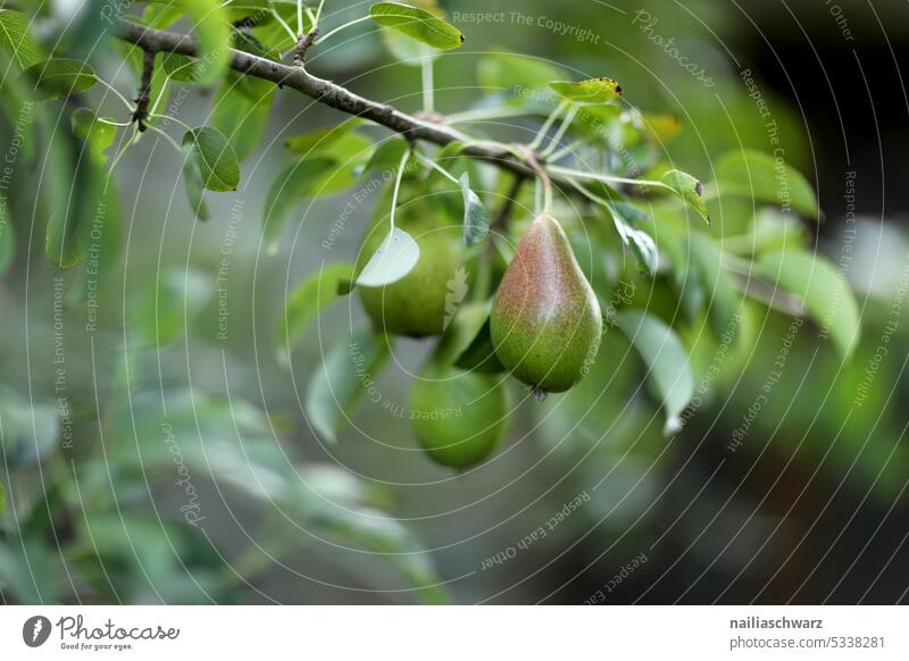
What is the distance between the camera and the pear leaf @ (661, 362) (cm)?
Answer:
71.9 cm
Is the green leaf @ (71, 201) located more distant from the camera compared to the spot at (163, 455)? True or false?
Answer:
False
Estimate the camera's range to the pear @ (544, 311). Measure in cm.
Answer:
58.9 cm
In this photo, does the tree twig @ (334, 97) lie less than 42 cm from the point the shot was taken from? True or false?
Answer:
False
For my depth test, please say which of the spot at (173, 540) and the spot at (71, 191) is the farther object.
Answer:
The spot at (173, 540)
